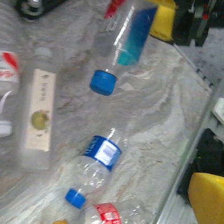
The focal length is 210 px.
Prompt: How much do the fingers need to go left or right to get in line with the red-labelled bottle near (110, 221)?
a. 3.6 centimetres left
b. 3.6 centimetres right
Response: b

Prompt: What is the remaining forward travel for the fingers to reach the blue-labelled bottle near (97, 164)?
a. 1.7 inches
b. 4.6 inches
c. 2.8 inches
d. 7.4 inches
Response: d

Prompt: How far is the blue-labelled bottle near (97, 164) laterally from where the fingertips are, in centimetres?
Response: 1.7 centimetres right

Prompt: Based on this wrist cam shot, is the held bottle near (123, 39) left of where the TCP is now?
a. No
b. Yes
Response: a

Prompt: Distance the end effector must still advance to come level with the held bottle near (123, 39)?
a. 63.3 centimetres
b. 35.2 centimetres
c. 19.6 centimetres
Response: c

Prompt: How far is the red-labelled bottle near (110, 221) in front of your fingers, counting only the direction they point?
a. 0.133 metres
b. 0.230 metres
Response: a

